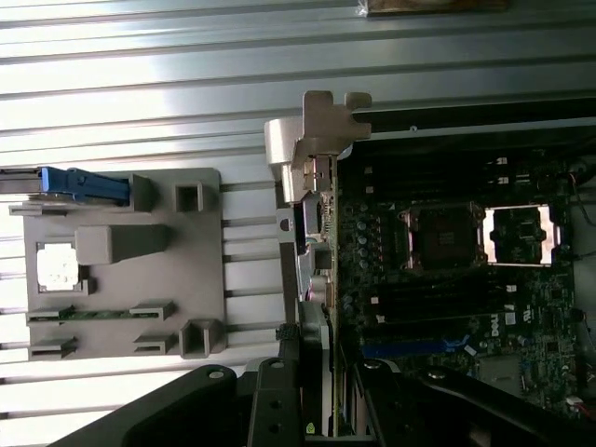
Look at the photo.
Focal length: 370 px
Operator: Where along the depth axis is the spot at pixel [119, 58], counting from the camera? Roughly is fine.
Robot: 41 centimeters
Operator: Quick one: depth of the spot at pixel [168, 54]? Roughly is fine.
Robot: 41 centimeters
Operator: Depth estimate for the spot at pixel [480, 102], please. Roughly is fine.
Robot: 42 centimeters
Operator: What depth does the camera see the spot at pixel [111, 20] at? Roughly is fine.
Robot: 41 centimeters
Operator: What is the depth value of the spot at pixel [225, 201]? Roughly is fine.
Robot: 41 centimeters
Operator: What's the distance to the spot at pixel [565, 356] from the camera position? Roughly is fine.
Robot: 41 centimeters
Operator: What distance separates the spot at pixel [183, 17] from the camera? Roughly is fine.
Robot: 41 centimeters
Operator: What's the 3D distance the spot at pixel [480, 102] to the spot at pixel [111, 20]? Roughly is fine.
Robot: 43 centimeters
